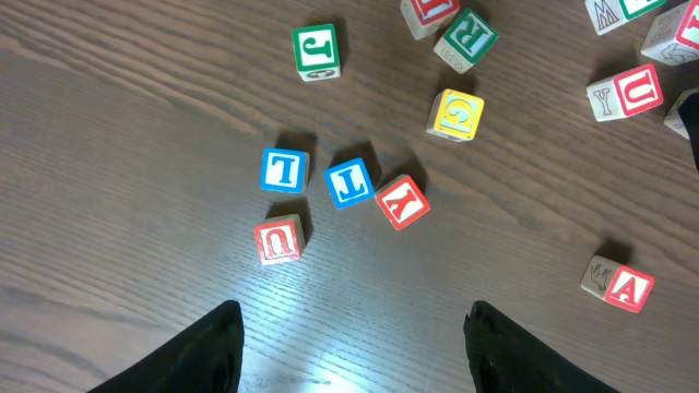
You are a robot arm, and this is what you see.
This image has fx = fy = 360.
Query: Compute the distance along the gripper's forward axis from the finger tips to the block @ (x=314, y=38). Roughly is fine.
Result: About 20 cm.
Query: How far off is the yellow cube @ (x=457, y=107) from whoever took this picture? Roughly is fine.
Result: About 25 cm.
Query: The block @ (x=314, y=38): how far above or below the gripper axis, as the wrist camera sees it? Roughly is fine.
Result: Up: 6 cm.
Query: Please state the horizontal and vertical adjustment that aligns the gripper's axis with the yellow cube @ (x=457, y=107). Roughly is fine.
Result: Right: 7 cm / up: 2 cm.
